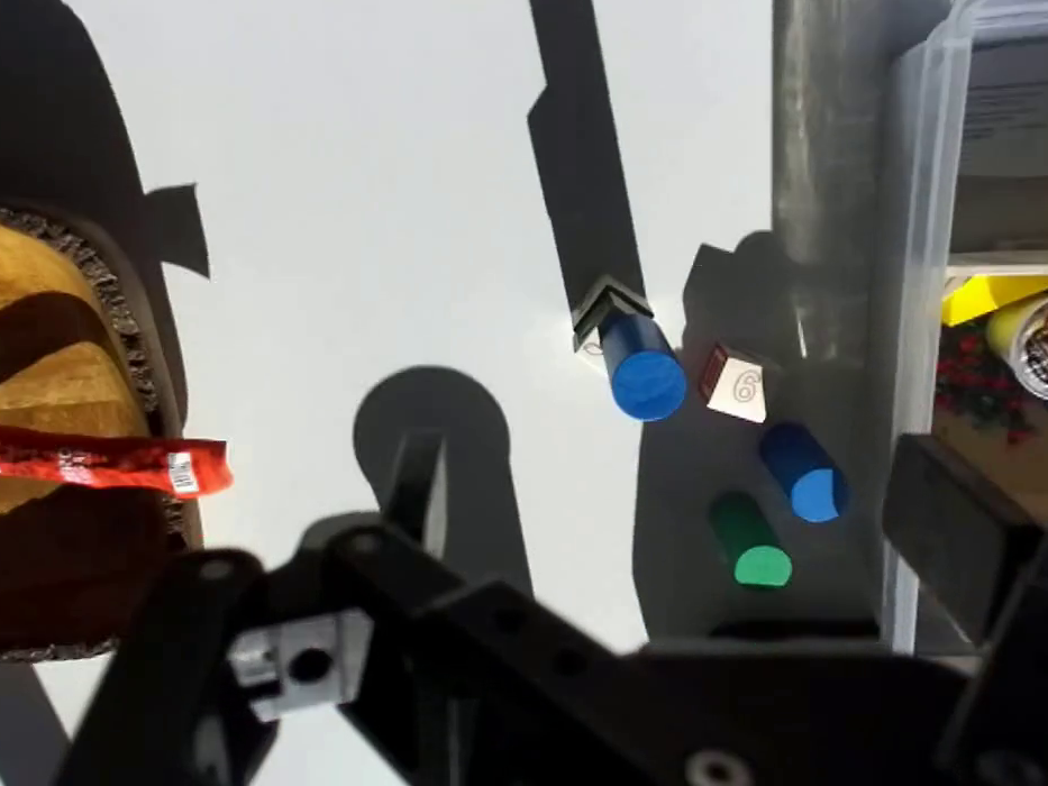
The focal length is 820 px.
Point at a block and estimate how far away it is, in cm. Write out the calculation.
Location: (731, 380)
Opposite edges: (703, 371), (764, 395)
Span in the image = √((764 - 703)² + (395 - 371)²) = 66 px
True span ≈ 3.2 cm
Depth = focal length · true span / span in the image = 820 · 3.2 / 66 = 39.8 cm
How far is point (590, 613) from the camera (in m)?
0.497
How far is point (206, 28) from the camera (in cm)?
39.7
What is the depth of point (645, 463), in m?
0.463
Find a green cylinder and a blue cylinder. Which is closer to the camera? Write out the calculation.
Green cylinder: at (761, 565), depth ≈ 41.5 cm
Blue cylinder: at (646, 374), depth ≈ 32.1 cm
Comparison: 32.1 < 41.5
Closer to the camera: blue cylinder
